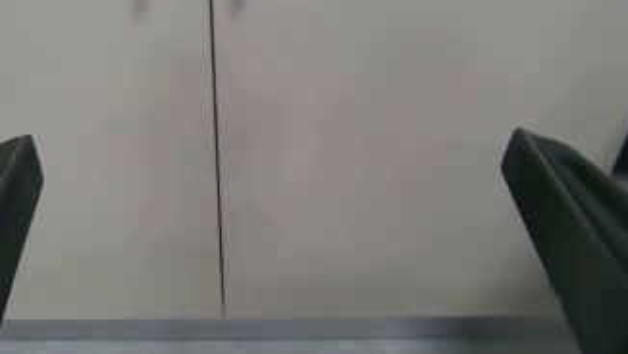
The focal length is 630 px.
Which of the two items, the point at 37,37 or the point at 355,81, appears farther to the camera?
the point at 355,81

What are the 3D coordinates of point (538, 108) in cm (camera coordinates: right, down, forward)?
(19.1, -5.9, 57.8)

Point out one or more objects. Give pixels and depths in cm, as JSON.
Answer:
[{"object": "cabinet doors", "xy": [386, 56], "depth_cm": 52.9}]

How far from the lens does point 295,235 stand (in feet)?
2.140

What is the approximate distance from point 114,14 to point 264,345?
1.674ft

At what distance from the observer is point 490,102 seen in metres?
0.570

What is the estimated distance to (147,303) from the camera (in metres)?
0.696

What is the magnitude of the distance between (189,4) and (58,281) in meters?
0.356

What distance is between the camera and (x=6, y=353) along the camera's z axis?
30.91 inches

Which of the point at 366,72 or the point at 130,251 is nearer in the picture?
the point at 366,72

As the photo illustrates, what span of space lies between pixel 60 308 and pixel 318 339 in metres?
0.340

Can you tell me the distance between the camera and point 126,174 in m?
0.577

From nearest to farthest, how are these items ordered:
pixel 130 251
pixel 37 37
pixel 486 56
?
pixel 37 37 < pixel 486 56 < pixel 130 251

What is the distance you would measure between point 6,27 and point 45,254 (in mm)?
259

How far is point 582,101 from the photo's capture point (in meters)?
0.578

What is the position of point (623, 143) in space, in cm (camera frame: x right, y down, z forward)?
(27.6, -3.0, 61.3)

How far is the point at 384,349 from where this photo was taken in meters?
0.845

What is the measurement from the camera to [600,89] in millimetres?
572
